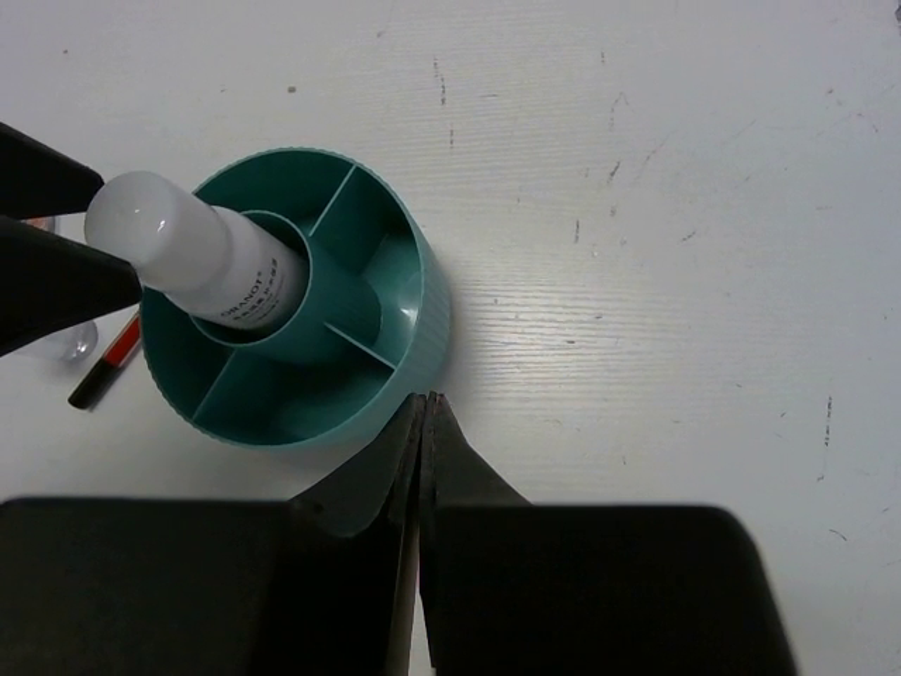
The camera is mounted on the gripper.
To get rid of the white bottle at (x=199, y=252) with a single half-width crop, which side should I cut away, right or left? -> left
To hide the white bottle at (x=199, y=252), which half of the photo should you cover, the right or left? -> left
